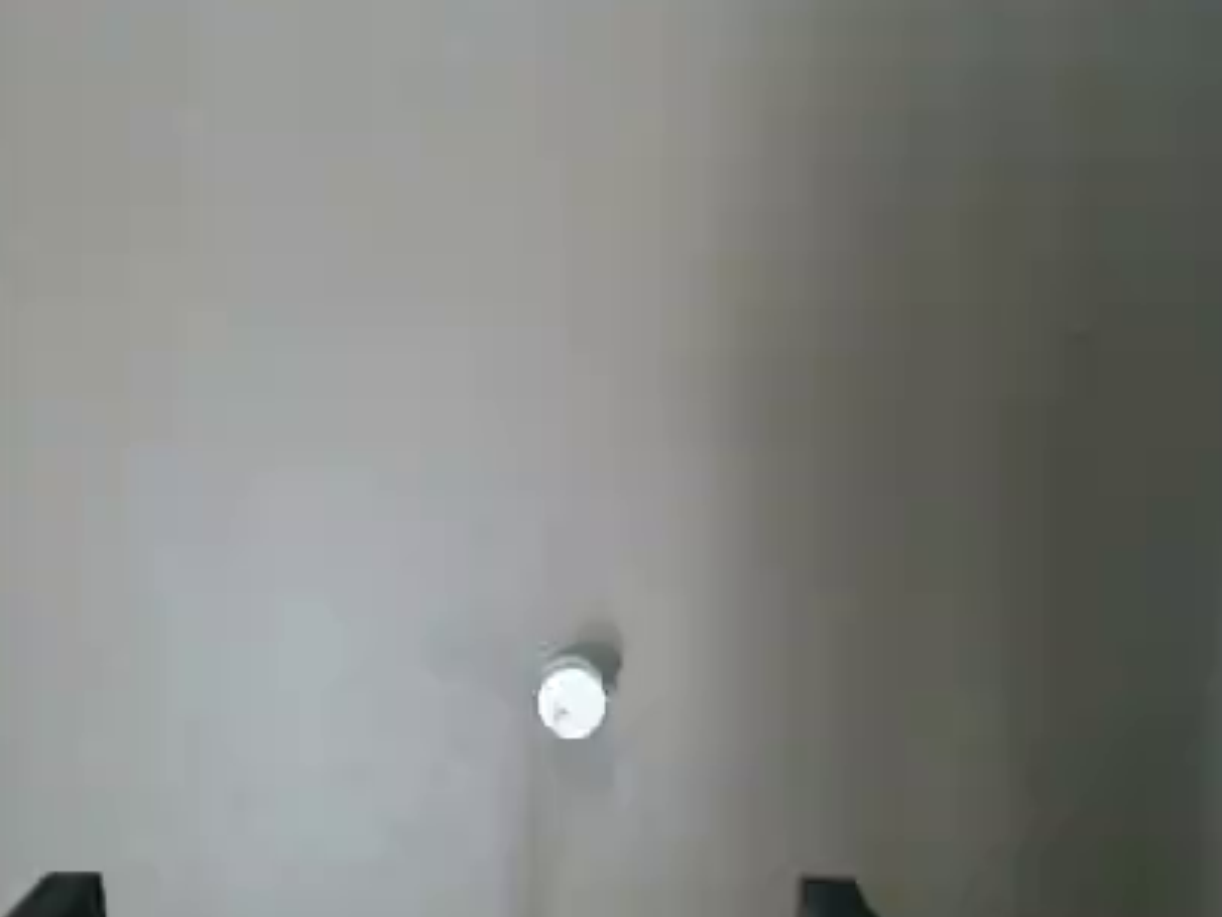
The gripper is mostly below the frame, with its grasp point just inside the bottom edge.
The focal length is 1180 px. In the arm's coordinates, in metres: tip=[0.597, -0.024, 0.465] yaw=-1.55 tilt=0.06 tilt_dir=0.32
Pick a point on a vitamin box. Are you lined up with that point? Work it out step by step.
Vitamin box: at (576, 697)
Going straight down, the gripper lands at: (537, 545)
Offset right in the image ~ 0.021 m
Offset up in the image ~ -0.070 m
Image right, in the arm's axes = (cos(yaw), sin(yaw)) = (cos(-1.55), sin(-1.55)) = (0.021, -1.000)
Image up, in the arm's axes = (-sin(yaw), cos(yaw)) = (1.000, 0.021)
Move = offset right * image right + offset up * image up = 0.021 * (0.021, -1.000) + (-0.070) * (1.000, 0.021) = (-0.070, -0.022) m
New position = tip + move = (0.597, -0.024) + (-0.070, -0.022) = (0.527, -0.046) m
Distance to move = sqrt((-0.070)**2 + (-0.022)**2) = 0.073 m
Lined up (within 0.02 m)? 0.073 >= 0.02, so no
